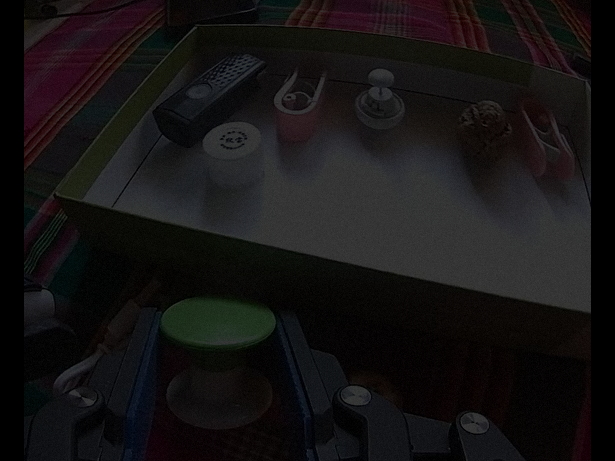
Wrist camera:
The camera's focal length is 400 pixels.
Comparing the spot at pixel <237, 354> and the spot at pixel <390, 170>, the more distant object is the spot at pixel <390, 170>.
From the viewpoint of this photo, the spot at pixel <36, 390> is one hundred twenty-six millimetres away.
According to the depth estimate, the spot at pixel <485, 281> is one hundred fifty-four millimetres from the camera.
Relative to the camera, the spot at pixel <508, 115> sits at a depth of two hundred eleven millimetres.
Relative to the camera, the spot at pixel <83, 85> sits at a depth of two hundred fifty-four millimetres.
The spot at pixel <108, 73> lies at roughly two hundred fifty-eight millimetres from the camera.
